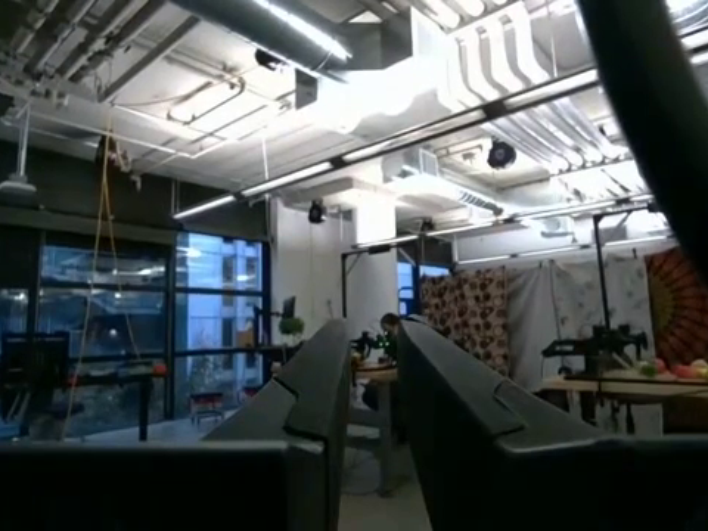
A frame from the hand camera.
Q: How far from the camera would you say the point at (338, 236) is?
A: 5.49 meters
Q: Which sits in front relative to the camera, the point at (65, 179) or the point at (587, 289)?
A: the point at (587, 289)
Q: How far is the point at (587, 289) from the point at (416, 42)?
A: 2.13 meters
Q: distance from the point at (65, 179) to the point at (168, 338)?
A: 1.74 meters
